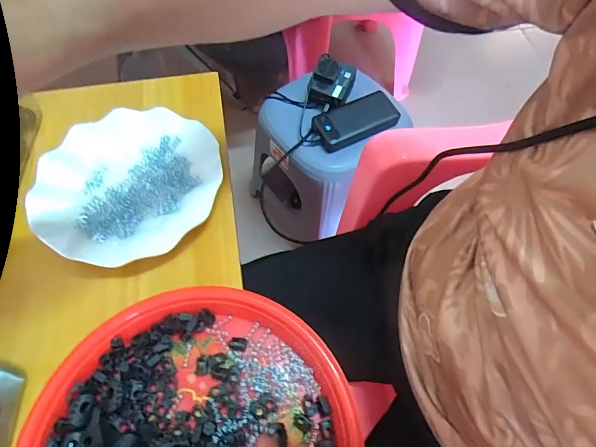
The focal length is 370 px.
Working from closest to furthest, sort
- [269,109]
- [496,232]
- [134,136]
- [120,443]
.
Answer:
[496,232], [120,443], [134,136], [269,109]

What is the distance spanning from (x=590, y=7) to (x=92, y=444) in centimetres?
40.2

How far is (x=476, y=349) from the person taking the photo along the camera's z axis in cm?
25.8

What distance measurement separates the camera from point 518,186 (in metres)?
0.22

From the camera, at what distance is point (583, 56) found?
0.587 ft

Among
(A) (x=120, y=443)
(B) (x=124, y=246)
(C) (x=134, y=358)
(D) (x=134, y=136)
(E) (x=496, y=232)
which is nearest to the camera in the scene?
(E) (x=496, y=232)

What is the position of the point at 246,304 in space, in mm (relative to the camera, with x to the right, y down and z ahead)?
(-44, 69, 311)

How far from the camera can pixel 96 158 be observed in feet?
1.30

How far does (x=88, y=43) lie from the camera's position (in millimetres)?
199

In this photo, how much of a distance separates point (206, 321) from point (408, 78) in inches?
43.23

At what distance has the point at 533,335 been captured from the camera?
0.21 metres

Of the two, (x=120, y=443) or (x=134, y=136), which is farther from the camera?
(x=134, y=136)

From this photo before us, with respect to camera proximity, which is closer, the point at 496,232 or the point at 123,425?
the point at 496,232

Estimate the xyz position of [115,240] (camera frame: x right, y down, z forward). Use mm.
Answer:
(-174, 16, 351)

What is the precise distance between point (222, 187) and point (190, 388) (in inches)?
7.47

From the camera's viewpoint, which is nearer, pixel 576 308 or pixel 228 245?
pixel 576 308

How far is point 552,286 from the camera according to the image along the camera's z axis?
201 millimetres

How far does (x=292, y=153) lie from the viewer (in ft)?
2.23

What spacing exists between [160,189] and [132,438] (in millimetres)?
223

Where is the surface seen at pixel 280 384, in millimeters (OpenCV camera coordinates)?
(-14, 131, 297)

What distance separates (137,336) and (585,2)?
371 millimetres

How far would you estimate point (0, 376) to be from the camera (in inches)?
11.59

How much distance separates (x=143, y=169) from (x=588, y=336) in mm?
392
